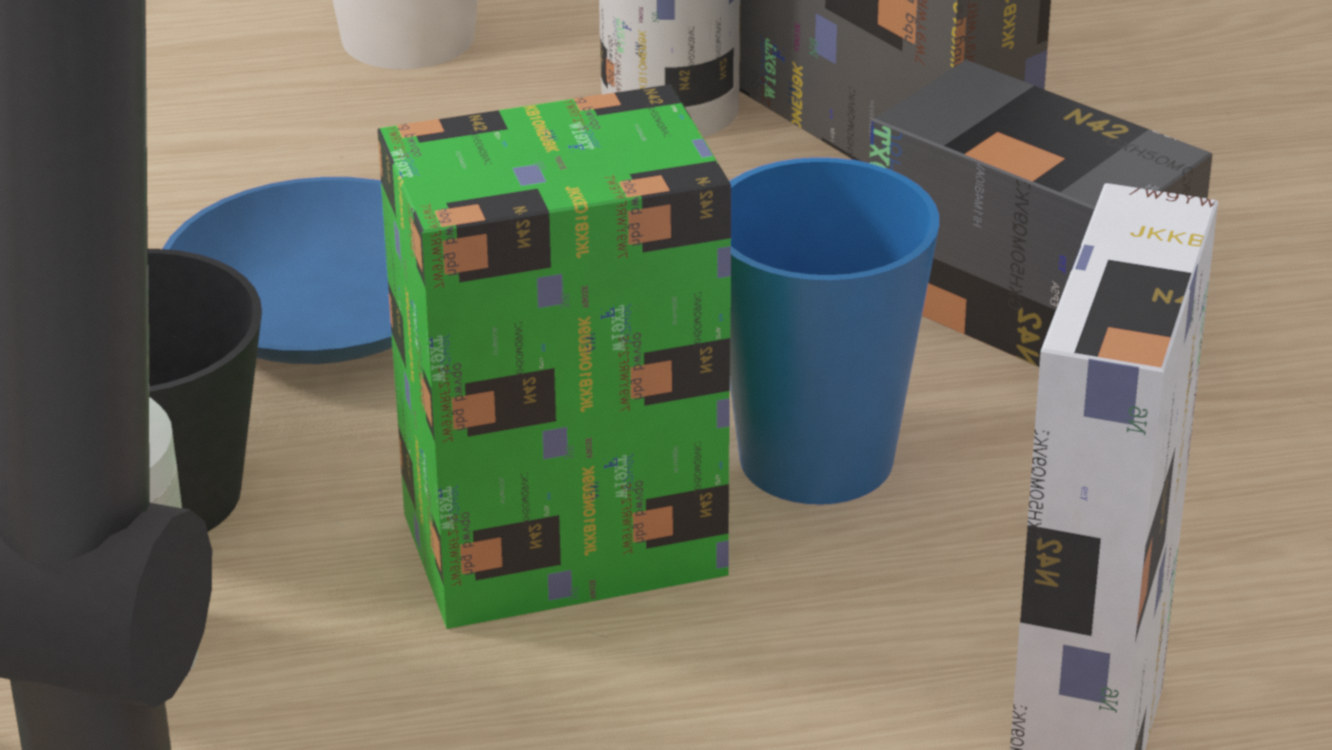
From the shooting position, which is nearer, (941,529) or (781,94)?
(941,529)

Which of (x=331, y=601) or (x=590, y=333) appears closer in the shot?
(x=590, y=333)

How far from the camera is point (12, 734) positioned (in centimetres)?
98.4

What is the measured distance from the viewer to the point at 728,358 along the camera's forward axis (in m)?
0.995

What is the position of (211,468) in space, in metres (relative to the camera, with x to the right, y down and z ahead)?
(-0.157, 0.032, 1.051)

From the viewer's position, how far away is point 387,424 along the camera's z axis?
1124 mm

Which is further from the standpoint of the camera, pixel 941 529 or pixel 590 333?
pixel 941 529

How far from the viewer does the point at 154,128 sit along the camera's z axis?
1304 millimetres

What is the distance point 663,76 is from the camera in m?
1.274

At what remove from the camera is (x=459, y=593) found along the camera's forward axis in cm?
101.8

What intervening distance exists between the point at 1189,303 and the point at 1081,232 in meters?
0.249

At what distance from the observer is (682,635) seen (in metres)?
1.023

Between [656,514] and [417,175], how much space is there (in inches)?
5.79

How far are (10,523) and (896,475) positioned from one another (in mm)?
399

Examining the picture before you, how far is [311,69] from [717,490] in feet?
1.330

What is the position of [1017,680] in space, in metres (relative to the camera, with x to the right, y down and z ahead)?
(0.104, 0.090, 0.894)

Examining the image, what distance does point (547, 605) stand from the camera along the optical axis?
1032mm
